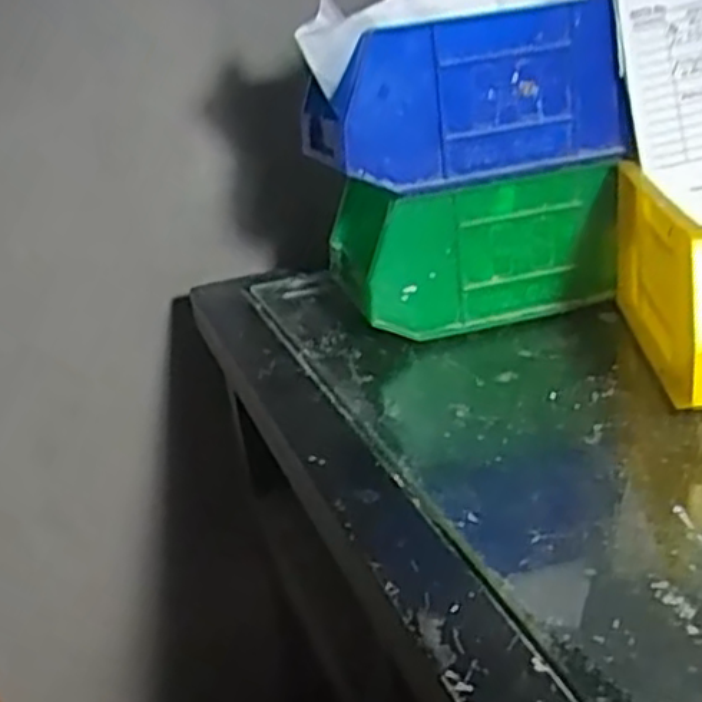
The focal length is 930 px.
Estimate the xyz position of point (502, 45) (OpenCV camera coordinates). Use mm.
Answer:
(76, -154, 475)

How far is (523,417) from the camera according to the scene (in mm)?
439

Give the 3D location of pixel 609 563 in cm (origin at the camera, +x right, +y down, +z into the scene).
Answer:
(9.3, 7.7, 33.3)

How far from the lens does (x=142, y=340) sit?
2.528 ft

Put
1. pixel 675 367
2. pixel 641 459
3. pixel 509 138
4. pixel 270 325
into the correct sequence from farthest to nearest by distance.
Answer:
pixel 270 325 > pixel 509 138 > pixel 675 367 > pixel 641 459

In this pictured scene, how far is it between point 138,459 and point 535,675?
554mm

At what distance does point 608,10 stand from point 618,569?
0.293 metres

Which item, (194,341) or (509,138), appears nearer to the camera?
(509,138)

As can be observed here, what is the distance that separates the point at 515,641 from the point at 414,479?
0.352 ft

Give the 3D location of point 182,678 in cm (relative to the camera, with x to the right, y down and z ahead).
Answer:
(-14.6, 28.5, 79.1)

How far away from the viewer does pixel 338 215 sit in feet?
1.892

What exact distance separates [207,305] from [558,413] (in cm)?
30.2

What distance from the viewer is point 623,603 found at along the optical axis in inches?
12.32

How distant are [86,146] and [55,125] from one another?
0.027 meters

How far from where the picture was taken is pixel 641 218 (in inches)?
18.92

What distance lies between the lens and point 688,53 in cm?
49.1

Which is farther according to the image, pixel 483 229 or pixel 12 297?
pixel 12 297

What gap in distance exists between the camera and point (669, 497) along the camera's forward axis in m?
0.368

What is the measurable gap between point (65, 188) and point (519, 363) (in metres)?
0.401

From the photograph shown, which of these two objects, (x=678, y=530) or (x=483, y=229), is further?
(x=483, y=229)

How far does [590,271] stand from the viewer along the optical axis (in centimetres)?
54.9

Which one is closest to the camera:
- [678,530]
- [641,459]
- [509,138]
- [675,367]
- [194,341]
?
[678,530]

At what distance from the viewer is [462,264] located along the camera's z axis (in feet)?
1.726
